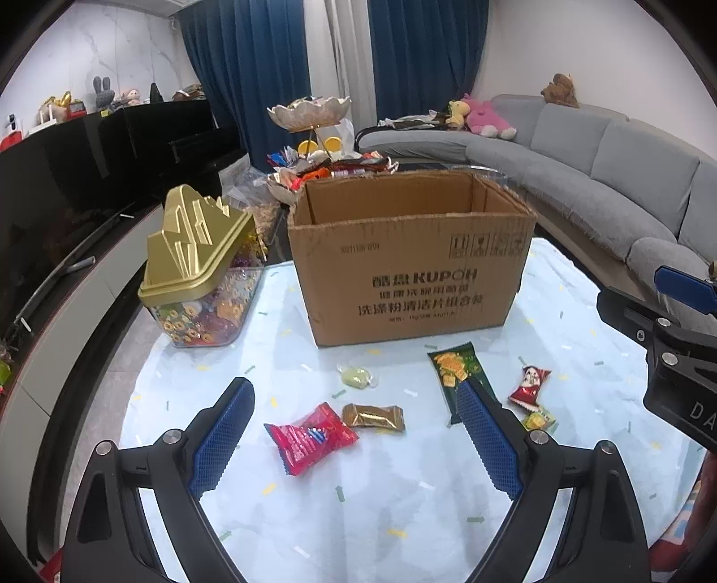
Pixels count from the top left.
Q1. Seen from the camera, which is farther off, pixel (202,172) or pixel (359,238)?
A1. Pixel (202,172)

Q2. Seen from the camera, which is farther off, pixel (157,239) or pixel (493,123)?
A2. Pixel (493,123)

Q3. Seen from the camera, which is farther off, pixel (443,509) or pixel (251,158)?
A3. Pixel (251,158)

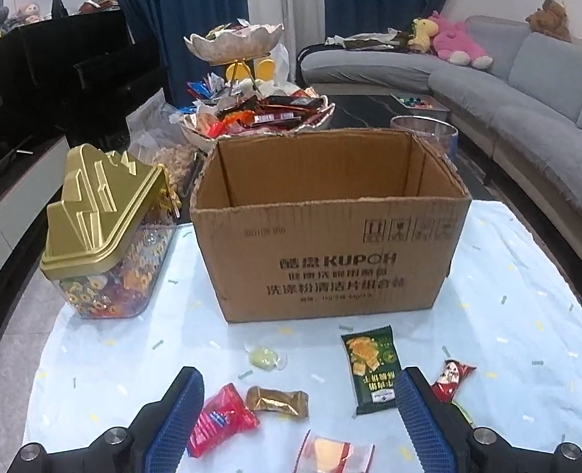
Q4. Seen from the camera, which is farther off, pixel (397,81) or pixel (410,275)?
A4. Pixel (397,81)

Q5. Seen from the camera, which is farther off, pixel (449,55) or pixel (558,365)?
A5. Pixel (449,55)

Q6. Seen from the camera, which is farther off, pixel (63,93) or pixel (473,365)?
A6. Pixel (63,93)

